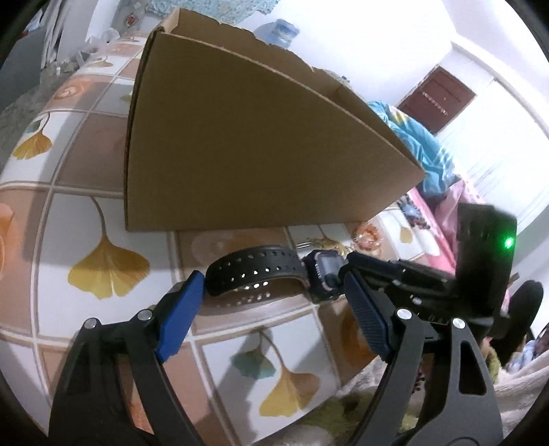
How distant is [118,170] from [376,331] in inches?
7.37

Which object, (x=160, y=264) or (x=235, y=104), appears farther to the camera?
(x=160, y=264)

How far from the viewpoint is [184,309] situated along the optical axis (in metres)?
0.079

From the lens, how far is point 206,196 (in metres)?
0.109

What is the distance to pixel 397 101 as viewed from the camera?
8.006 ft

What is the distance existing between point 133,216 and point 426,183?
2.708 ft

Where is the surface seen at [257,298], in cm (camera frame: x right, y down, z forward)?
(-1.3, 5.5, 13.7)

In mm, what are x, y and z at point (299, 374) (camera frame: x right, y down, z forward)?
(17, 109, 117)

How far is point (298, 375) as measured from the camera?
116mm

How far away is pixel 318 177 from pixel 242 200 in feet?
0.162

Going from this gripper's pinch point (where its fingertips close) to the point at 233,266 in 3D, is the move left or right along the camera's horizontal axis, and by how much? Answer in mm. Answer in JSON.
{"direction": "left", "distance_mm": 22}

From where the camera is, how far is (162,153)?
0.073 m

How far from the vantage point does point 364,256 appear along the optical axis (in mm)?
190

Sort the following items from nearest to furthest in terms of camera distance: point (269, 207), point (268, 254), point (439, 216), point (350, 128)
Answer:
point (350, 128) < point (268, 254) < point (269, 207) < point (439, 216)

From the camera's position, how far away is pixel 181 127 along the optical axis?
66 millimetres

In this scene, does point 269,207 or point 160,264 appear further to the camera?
point 269,207

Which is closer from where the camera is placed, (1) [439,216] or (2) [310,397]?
(2) [310,397]

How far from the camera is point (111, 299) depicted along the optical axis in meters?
0.082

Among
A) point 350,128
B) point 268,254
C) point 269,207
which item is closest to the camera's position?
point 350,128

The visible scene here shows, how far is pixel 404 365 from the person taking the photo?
0.145 feet

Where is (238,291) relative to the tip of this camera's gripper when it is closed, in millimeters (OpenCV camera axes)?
(-24, 14, 3)

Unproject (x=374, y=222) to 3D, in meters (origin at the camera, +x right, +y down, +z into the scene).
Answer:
(0.153, 0.005, 0.302)

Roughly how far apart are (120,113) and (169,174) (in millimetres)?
154

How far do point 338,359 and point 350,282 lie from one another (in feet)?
0.301

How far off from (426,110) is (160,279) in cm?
340.0

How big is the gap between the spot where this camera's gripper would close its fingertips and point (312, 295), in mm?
53

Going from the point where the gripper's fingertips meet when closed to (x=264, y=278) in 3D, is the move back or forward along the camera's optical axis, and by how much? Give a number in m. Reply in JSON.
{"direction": "back", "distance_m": 0.022}
